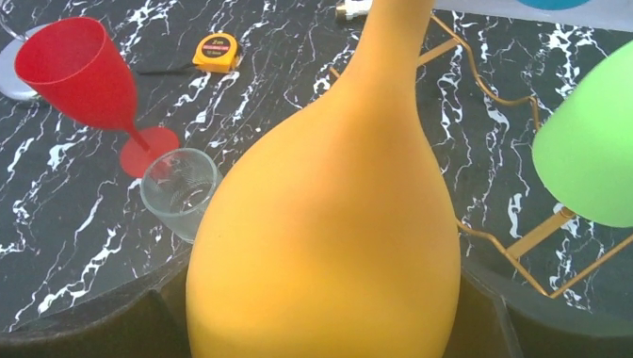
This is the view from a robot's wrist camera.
Operator: What distance is there between the point at (466, 194) and the point at (538, 106) (centimeters)? Tell me briefly.
Robot: roughly 15.3 centimeters
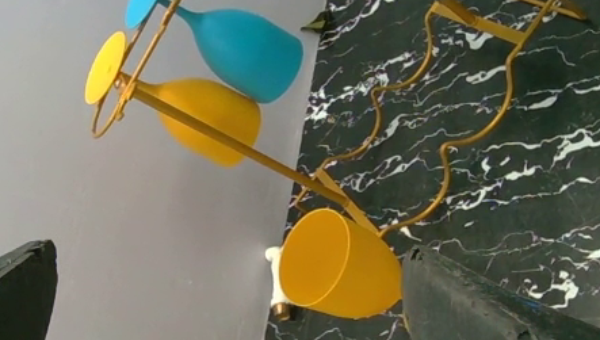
Operator: What distance is there between the point at (505, 202) and the point at (160, 104) (centimeters)? Tell me briefly.
Robot: roughly 33.4 centimeters
